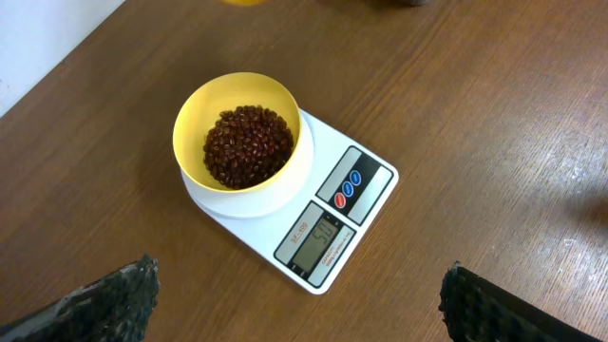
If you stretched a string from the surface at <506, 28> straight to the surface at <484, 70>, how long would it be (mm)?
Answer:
72 mm
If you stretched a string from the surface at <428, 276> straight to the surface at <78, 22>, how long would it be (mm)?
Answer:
559 mm
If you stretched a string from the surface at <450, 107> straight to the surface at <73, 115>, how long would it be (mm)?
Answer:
481 mm
